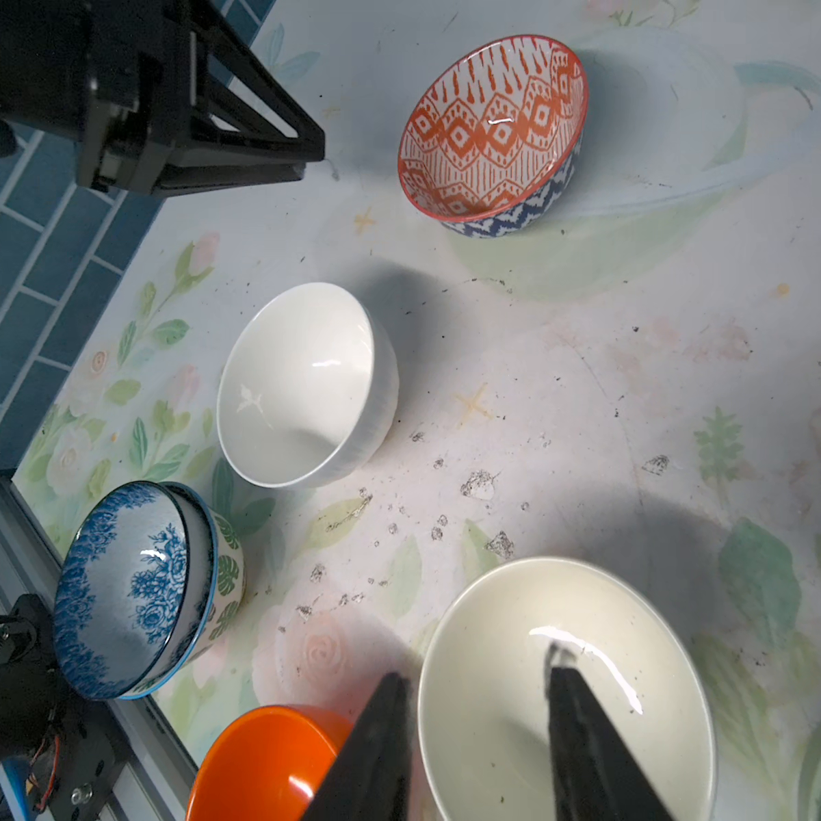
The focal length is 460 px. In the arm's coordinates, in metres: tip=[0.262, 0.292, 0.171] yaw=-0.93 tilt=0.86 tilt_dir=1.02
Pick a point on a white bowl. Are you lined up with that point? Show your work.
White bowl: at (308, 386)
Spot straight below the gripper: (589, 630)
Gap right in the picture ≈ -0.176 m
Gap up in the picture ≈ 0.140 m
Picture right, in the arm's axes = (cos(yaw), sin(yaw)) = (cos(-0.93), sin(-0.93)) = (0.598, -0.802)
Picture up, in the arm's axes = (-sin(yaw), cos(yaw)) = (0.802, 0.598)
Move = gap right * picture right + gap up * picture up = -0.176 * (0.598, -0.802) + 0.140 * (0.802, 0.598) = (0.007, 0.225) m
New position = tip + move = (0.262, 0.292) + (0.007, 0.225) = (0.269, 0.517) m
Length of the move = sqrt(0.007^2 + 0.225^2) = 0.225 m
Lined up (within 0.02 m)? 0.225 >= 0.02, so no
